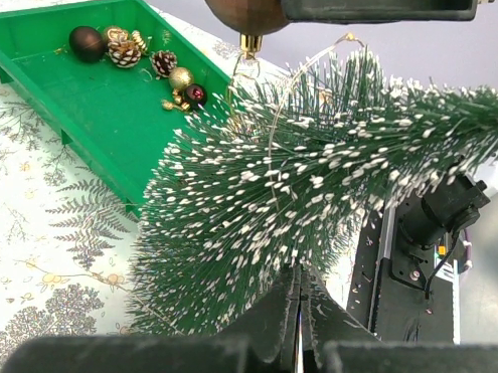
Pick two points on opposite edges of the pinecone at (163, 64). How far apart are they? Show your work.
Physical size: about 3.7 cm
Edge pixels: (163, 51), (163, 76)
Size in pixels = 76 - 51 = 25 px
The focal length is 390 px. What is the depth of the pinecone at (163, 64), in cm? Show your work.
Depth = focal length * physical size / size in pixels = 390 * 3.7 / 25 = 57.7 cm
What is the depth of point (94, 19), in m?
0.583
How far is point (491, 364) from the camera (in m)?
0.033
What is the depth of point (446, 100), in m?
0.126
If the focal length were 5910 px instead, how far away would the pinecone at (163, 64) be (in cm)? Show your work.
Depth = focal length * physical size / size in pixels = 5910 * 3.7 / 25 = 874.7 cm
